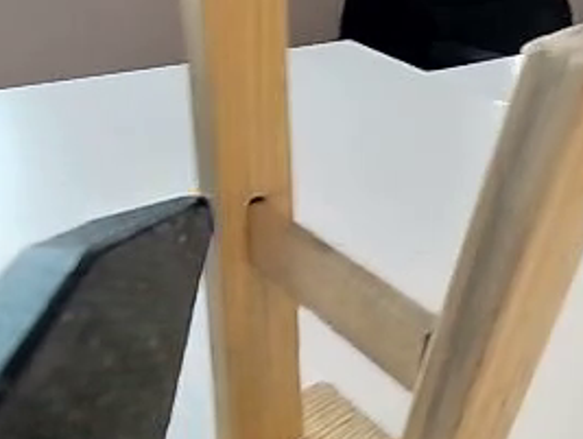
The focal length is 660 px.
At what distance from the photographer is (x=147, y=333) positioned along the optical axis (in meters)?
0.089

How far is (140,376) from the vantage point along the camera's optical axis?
87mm

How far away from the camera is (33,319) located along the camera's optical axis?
0.073 metres

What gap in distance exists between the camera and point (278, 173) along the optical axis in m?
0.235

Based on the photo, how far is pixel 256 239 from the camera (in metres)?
0.240

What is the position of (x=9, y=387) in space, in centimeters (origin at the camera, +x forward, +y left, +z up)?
(6.7, 2.4, -1.5)

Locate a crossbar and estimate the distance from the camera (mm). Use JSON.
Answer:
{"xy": [343, 295], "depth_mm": 199}

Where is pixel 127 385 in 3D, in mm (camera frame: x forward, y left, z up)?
(85, 18, -19)

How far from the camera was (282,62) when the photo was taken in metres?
0.215

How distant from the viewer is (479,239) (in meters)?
0.124

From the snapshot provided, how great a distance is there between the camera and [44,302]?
75 mm
